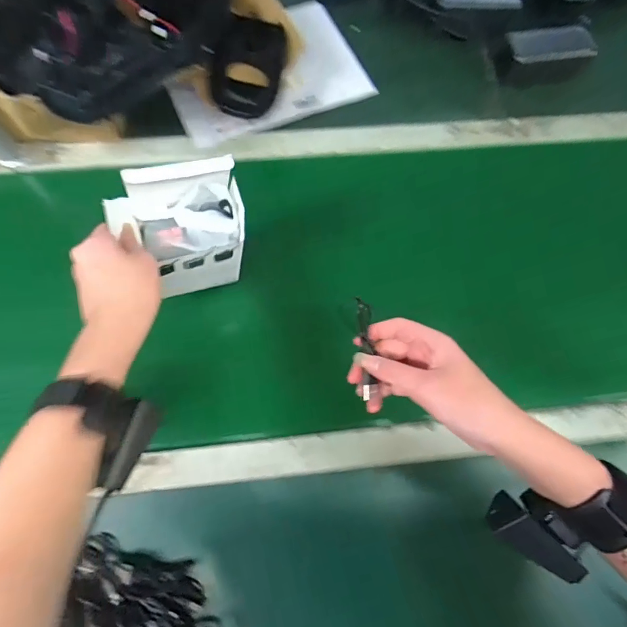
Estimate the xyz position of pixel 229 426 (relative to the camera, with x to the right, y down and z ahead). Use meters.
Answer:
(-0.119, 0.160, 0.573)

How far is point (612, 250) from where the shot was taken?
798mm

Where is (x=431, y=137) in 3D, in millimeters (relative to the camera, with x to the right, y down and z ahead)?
(186, -276, 640)

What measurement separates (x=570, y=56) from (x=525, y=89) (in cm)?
8.2

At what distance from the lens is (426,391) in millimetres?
286

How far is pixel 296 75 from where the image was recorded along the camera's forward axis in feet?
2.096

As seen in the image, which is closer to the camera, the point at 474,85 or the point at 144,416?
the point at 144,416

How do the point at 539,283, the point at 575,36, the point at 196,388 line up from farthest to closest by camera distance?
the point at 539,283 → the point at 575,36 → the point at 196,388

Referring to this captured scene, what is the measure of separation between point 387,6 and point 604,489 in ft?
2.575

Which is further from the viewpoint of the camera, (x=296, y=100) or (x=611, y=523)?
(x=296, y=100)

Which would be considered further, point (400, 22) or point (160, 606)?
point (400, 22)

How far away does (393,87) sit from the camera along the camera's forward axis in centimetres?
65.5

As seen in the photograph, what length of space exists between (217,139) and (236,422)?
1.376ft

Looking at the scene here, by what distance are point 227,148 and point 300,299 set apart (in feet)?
0.822

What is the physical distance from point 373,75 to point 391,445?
570 millimetres

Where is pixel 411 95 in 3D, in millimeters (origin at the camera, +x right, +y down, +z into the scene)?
(155, -346, 647)

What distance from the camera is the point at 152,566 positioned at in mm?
416

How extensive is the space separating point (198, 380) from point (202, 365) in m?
0.021

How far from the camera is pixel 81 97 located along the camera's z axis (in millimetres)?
400

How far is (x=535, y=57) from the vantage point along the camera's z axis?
2.041ft

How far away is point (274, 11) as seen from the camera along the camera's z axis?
57.4 cm

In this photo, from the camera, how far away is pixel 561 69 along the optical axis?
0.664 meters

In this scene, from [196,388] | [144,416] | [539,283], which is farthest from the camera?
[539,283]
